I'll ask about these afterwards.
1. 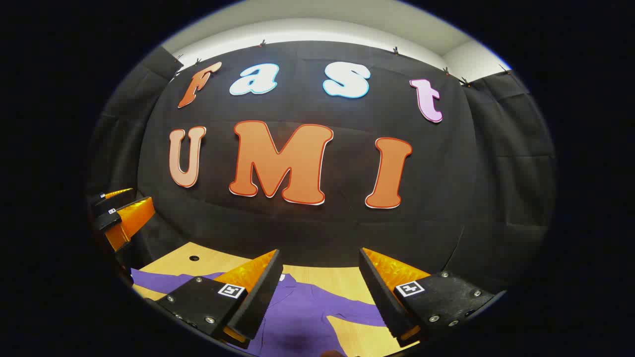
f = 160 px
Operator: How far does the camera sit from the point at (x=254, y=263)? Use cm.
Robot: 10.7 centimeters from the camera.
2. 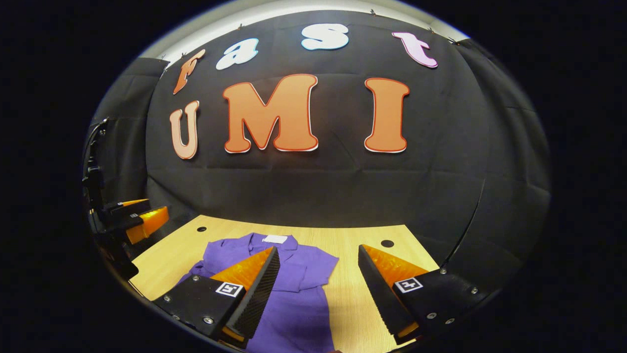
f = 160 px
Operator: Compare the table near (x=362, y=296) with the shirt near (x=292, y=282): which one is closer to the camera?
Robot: It's the table.
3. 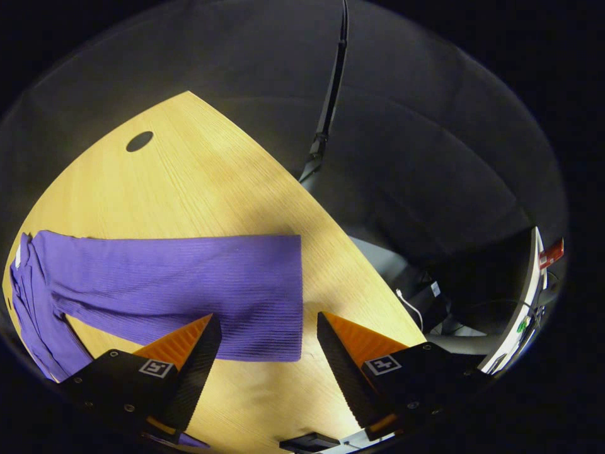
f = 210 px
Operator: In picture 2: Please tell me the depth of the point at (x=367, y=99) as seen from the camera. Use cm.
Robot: The depth is 47.0 centimeters.
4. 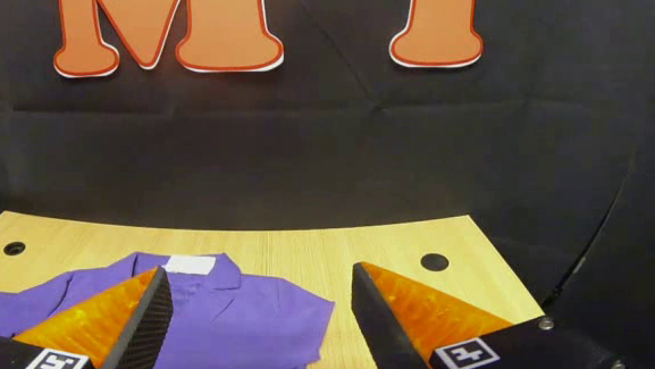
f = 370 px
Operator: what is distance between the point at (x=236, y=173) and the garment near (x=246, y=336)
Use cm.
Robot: The distance is about 32.6 centimeters.
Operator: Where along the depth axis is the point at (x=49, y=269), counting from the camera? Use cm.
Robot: Looks like 56.0 centimeters.
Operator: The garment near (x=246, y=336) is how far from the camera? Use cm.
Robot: Roughly 49.9 centimeters.
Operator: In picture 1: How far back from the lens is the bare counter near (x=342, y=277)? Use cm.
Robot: About 61.7 centimeters from the camera.
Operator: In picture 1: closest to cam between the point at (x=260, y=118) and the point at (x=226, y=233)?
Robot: The point at (x=260, y=118).
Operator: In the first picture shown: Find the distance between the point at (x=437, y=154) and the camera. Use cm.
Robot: The camera is 57.5 centimeters from the point at (x=437, y=154).
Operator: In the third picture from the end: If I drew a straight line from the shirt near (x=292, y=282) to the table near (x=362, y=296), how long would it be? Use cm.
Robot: Close to 20.1 centimeters.
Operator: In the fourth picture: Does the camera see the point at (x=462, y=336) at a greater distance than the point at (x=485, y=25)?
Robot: No
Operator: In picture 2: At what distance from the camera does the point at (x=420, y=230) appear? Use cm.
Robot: Roughly 65.7 centimeters.
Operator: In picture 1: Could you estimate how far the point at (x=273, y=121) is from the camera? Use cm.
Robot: Around 52.4 centimeters.
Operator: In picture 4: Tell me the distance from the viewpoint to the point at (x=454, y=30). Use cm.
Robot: The depth is 50.4 centimeters.
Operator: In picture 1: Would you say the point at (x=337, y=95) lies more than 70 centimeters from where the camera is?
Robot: No
